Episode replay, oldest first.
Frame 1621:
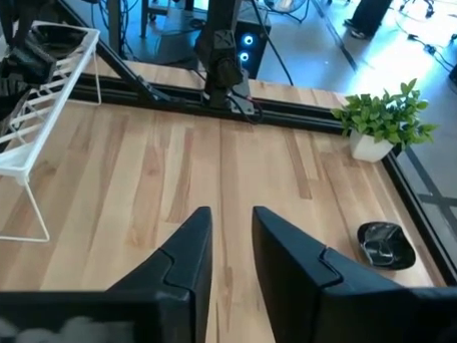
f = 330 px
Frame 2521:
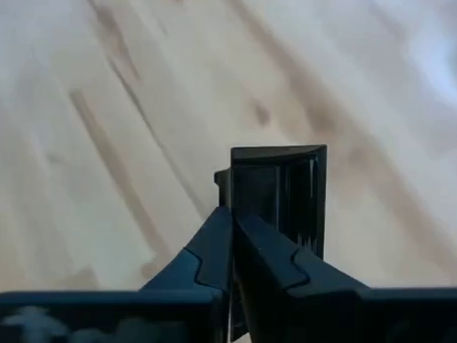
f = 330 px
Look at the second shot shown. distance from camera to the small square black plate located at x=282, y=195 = 0.123 metres
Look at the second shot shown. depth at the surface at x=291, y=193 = 0.124 metres
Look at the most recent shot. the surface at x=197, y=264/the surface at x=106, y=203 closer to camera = the surface at x=197, y=264
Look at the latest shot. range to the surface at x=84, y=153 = 0.249 metres
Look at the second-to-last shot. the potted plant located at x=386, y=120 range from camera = 0.607 metres
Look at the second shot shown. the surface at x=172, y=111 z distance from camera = 0.262 metres
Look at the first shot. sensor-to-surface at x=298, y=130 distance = 0.730 metres
